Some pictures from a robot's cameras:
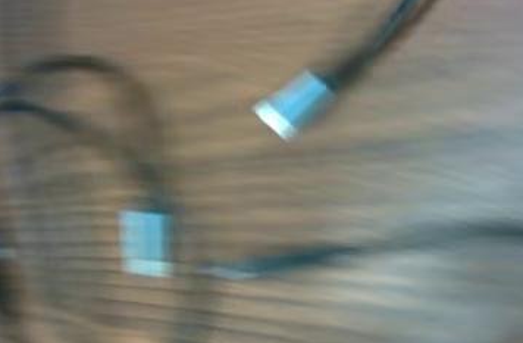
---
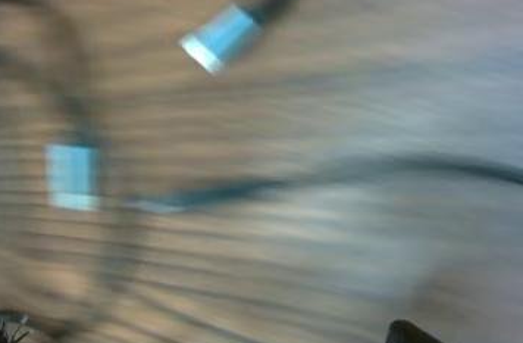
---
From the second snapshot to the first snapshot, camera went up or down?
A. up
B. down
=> A.
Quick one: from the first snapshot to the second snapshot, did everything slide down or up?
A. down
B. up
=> B.
